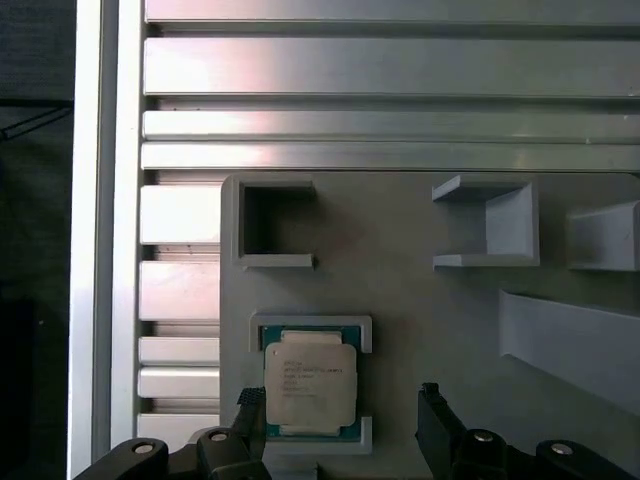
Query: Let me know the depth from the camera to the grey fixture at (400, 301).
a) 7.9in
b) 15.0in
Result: a) 7.9in
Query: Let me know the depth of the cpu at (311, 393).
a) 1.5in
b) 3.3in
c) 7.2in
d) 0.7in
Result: c) 7.2in
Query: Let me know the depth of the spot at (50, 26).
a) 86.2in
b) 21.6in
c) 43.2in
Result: c) 43.2in
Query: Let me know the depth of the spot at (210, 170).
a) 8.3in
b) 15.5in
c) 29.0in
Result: a) 8.3in
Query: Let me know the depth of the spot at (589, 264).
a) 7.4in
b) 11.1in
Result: a) 7.4in
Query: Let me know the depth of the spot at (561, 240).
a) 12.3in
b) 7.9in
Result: b) 7.9in
